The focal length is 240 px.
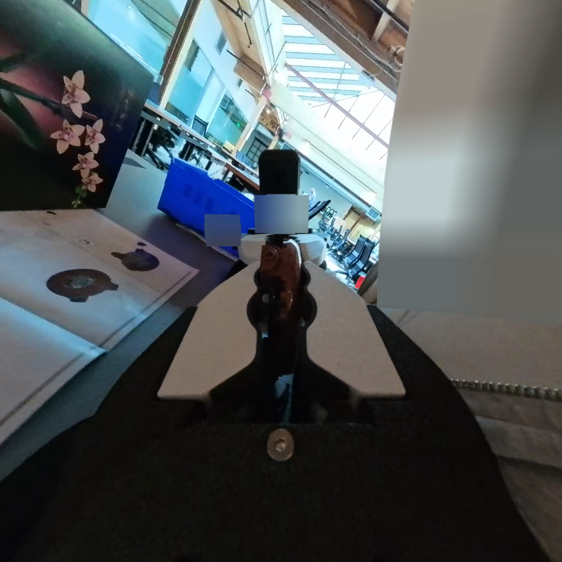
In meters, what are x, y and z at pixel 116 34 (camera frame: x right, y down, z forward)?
(-2.450, -3.676, 3.514)

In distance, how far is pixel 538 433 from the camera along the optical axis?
12.9 centimetres

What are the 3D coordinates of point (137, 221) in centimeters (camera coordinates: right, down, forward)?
(-23.2, -9.7, 38.2)

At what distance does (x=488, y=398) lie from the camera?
0.16m

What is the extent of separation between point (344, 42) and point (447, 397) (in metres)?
4.67

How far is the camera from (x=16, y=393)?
0.13 metres

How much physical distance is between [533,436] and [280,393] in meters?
0.17

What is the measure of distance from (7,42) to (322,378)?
0.30 m

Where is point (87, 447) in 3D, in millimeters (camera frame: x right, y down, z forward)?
(-44, 38, 54)

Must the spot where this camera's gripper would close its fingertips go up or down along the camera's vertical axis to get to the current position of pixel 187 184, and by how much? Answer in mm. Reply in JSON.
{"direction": "up", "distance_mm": 168}

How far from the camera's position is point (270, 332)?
11.8 centimetres

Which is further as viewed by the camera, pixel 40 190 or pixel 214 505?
pixel 40 190

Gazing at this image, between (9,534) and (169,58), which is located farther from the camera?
(169,58)

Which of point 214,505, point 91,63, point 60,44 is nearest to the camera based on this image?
point 214,505

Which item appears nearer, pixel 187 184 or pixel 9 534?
pixel 9 534

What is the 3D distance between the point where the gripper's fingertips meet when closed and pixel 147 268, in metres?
0.22

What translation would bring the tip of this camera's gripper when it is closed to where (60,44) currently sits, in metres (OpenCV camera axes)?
(-0.182, -0.186, 0.050)

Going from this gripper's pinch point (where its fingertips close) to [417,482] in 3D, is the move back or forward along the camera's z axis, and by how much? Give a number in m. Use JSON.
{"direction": "back", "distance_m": 0.100}

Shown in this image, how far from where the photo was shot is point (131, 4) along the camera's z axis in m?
3.54

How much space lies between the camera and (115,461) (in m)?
0.05

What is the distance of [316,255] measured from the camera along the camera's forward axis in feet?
0.53

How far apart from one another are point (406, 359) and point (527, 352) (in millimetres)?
156

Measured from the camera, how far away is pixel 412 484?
1.73 inches

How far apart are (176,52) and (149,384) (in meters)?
5.19

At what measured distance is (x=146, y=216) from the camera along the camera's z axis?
1.366ft

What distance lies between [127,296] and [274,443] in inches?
9.40

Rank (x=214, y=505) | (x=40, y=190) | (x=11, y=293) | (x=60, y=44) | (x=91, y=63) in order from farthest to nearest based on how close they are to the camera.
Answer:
(x=40, y=190)
(x=91, y=63)
(x=60, y=44)
(x=11, y=293)
(x=214, y=505)
